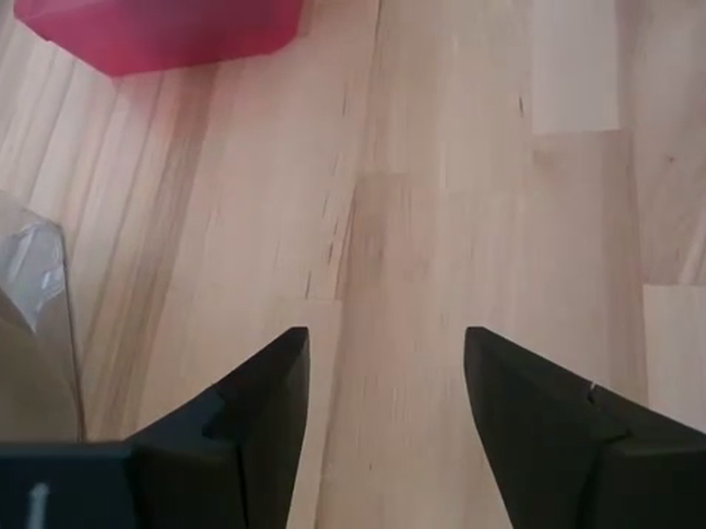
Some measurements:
the red bin at <128, 36> side relative to gripper (left/right): left
remaining stroke from the fingertips to the red bin at <128, 36> (inches): 10
Aim at the red bin at <128, 36> image vertical direction: up
